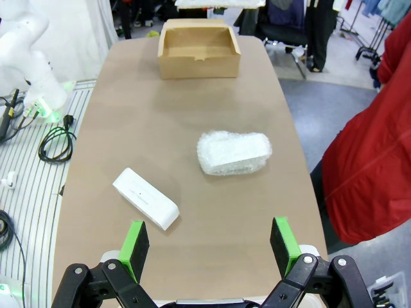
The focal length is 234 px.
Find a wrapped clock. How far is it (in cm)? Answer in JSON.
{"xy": [232, 153], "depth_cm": 46.3}
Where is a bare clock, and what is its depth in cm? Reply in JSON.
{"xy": [145, 198], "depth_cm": 41.7}
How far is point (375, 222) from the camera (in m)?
0.46
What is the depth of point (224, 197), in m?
0.50
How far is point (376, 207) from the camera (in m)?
0.44
